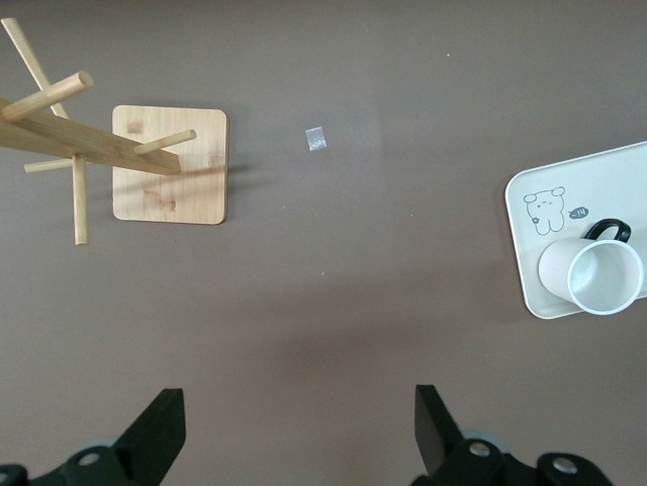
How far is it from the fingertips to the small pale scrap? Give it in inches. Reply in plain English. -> Roughly 17.4in.
